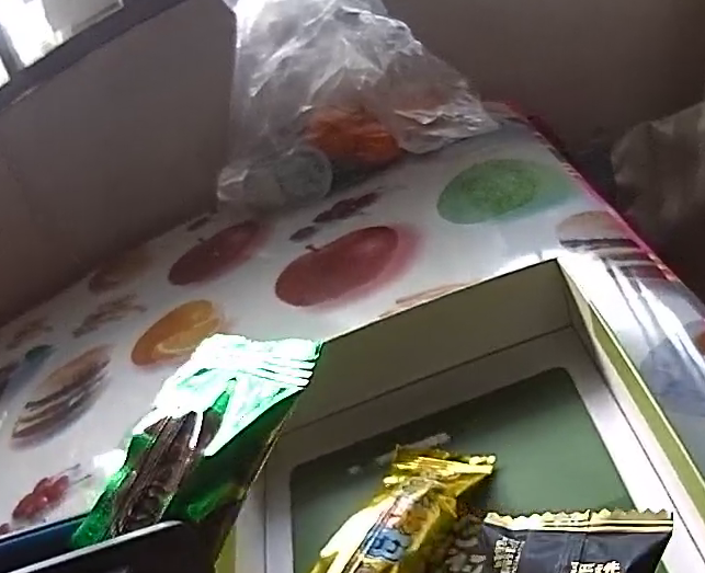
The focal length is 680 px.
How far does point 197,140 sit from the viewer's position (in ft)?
2.140

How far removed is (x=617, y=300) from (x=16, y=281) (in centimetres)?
64.6

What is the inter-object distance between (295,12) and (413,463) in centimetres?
36.1

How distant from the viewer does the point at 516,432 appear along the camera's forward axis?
0.236 m

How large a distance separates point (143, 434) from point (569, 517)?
107 millimetres

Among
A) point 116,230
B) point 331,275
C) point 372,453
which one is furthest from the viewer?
point 116,230

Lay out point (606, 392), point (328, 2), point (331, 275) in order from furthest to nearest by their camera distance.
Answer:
point (328, 2) > point (331, 275) > point (606, 392)

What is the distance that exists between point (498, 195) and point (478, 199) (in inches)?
0.50

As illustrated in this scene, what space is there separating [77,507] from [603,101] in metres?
0.583

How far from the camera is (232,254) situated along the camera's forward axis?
0.518 meters

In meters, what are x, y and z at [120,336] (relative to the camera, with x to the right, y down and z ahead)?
(-0.177, 0.029, 0.490)

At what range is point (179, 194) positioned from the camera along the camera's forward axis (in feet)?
2.204

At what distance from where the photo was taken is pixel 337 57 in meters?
0.470

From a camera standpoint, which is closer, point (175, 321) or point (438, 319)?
point (438, 319)

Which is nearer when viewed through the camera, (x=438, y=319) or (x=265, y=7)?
(x=438, y=319)

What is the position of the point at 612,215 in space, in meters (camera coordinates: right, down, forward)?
(0.140, -0.043, 0.354)

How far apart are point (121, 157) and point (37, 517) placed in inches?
15.97

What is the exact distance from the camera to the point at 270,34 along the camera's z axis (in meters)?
0.481

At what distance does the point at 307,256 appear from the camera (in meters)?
0.453

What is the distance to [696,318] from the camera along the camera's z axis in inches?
10.05

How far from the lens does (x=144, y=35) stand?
0.613 m

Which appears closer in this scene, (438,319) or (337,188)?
(438,319)

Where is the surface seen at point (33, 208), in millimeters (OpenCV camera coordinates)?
(-347, -99, 670)
